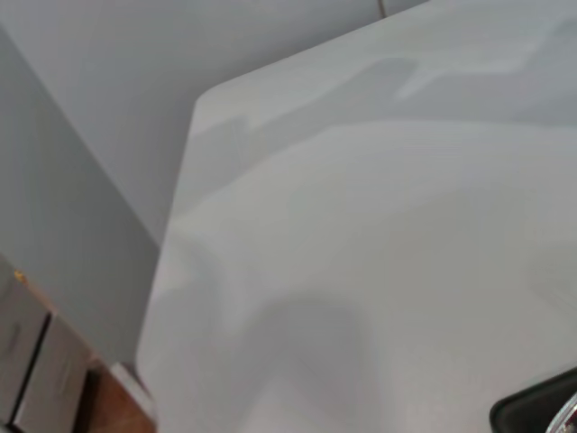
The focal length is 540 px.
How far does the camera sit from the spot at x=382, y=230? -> Approximately 0.338 m
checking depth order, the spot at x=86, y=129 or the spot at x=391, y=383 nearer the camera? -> The spot at x=391, y=383
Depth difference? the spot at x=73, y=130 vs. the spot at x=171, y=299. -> Approximately 0.304 m
